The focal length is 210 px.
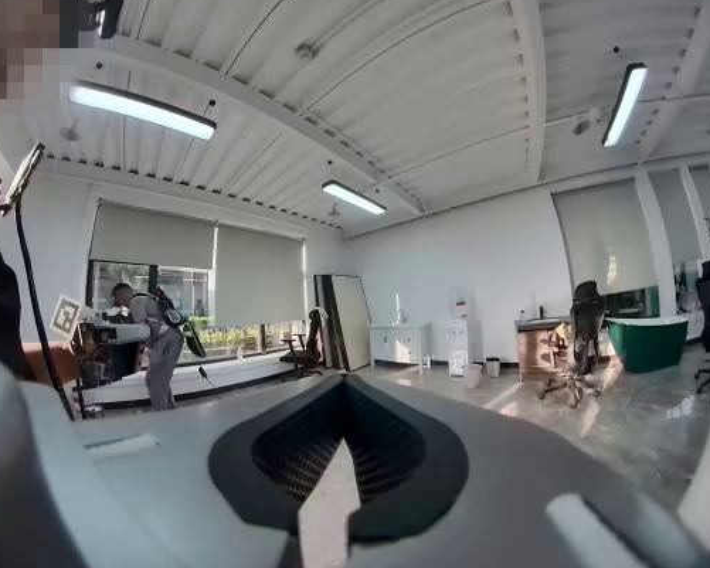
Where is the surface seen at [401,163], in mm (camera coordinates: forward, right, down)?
(2521, 618, -1561)

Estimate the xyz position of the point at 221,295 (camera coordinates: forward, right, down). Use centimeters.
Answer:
(306.2, -210.0, 19.9)

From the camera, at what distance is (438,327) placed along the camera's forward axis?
3716 millimetres

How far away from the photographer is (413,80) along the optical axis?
4.258 ft

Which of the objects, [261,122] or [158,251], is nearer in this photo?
[261,122]

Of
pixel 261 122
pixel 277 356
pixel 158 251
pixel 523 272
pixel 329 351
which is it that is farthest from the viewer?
pixel 329 351

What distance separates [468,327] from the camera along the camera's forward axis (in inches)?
120.45

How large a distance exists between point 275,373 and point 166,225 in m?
2.91

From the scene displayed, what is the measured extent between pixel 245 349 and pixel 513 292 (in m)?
4.47

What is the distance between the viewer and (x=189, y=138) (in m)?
1.59

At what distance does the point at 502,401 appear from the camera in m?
2.02

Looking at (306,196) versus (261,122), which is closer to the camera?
(261,122)

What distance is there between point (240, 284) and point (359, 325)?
2392mm

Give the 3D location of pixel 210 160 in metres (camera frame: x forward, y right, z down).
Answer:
(2.031, -1.731, -1.463)

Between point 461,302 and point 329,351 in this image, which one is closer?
point 461,302

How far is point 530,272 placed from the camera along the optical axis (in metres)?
2.79

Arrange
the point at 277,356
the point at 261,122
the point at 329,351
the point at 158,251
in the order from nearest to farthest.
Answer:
the point at 261,122, the point at 158,251, the point at 277,356, the point at 329,351

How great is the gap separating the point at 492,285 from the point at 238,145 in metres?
4.02

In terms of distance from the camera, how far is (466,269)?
11.248 feet

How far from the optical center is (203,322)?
113.16 inches

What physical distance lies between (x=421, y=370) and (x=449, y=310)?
44.70 inches

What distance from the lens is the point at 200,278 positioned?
113.61 inches

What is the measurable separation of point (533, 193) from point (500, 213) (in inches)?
24.84
